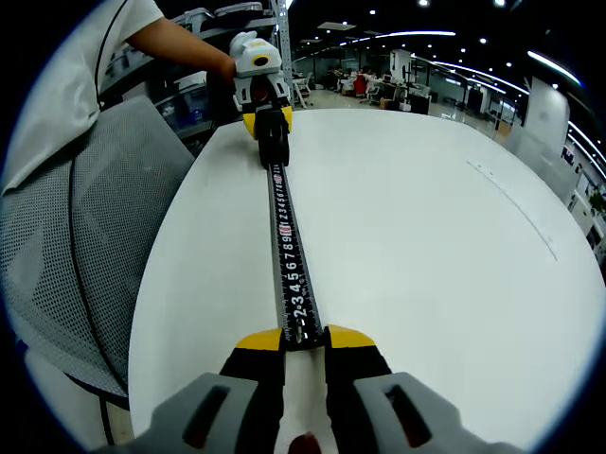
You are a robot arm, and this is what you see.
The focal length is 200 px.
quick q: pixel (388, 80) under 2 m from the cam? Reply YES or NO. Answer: NO.
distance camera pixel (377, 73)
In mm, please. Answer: Around 4145 mm.
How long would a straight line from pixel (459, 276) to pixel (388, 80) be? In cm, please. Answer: Around 525.2 cm.
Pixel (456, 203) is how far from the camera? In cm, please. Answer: Around 21.7 cm.
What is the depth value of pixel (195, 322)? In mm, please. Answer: Around 132 mm.
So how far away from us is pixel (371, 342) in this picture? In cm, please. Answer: Around 8.4 cm.
